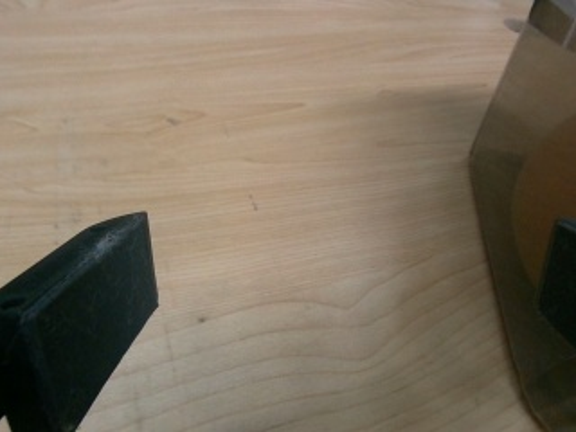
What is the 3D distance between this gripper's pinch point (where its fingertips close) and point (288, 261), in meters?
0.09

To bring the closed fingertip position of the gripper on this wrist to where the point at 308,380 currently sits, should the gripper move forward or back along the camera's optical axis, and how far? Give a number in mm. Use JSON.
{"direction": "forward", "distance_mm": 48}

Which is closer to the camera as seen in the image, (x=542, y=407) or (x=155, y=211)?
(x=542, y=407)

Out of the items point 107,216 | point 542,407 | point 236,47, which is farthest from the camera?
point 236,47

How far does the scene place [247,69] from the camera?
0.31 m

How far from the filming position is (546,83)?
17.2cm

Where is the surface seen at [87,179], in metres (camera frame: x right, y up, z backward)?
(-0.110, 0.020, -0.221)

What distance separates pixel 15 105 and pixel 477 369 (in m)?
0.31

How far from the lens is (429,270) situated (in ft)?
0.66

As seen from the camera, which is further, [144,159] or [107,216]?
[144,159]

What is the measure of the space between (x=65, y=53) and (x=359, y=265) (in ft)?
0.89

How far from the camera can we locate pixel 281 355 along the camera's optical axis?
0.546ft

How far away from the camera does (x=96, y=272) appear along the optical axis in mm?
70

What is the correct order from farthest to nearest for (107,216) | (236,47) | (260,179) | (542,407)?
(236,47) > (260,179) > (107,216) > (542,407)

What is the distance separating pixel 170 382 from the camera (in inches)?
6.15

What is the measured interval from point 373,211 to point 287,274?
0.07m

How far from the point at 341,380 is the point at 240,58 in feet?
0.86

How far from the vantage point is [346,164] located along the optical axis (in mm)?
249

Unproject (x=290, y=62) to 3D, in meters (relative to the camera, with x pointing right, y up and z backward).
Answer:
(0.003, 0.129, -0.327)

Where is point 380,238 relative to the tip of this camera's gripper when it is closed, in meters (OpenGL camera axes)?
(0.035, -0.005, -0.099)

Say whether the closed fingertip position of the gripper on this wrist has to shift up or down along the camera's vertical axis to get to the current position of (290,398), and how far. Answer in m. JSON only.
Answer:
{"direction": "down", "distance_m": 0.065}

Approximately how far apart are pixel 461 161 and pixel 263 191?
0.14 meters

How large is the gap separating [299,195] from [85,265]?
167 mm

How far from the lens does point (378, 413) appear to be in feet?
0.51

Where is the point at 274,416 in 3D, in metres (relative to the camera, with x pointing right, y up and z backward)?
(-0.005, -0.078, -0.151)

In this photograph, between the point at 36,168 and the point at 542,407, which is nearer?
the point at 542,407

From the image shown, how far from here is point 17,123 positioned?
0.807 ft
